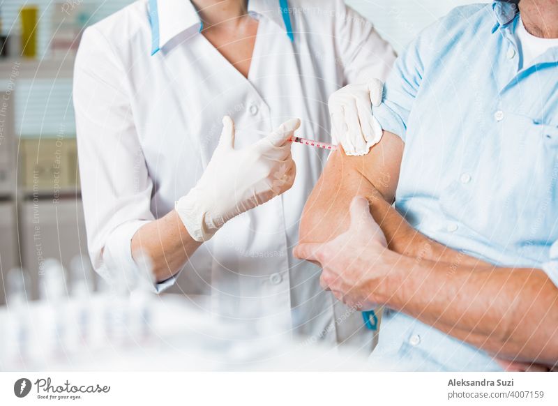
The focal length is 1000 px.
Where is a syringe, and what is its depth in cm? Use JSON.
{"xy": [297, 140], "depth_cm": 117.9}
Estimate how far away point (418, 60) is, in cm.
117.1
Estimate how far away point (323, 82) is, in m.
1.212
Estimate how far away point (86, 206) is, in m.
1.207
